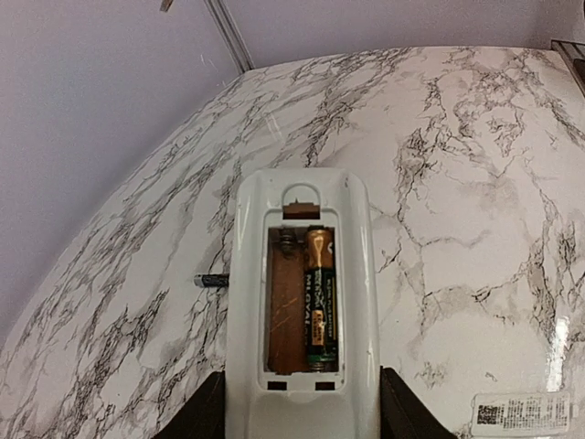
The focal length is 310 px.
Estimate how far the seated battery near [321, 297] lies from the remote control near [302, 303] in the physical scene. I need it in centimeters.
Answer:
My estimate is 0.7 cm.
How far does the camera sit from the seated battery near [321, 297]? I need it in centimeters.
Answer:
Approximately 9.1 cm.
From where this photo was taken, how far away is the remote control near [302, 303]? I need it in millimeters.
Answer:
95 mm, roughly.
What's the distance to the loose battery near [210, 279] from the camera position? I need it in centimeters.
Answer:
25.2 cm.
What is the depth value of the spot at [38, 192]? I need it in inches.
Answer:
It's roughly 15.9 in from the lens.
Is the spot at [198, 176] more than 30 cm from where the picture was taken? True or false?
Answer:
True
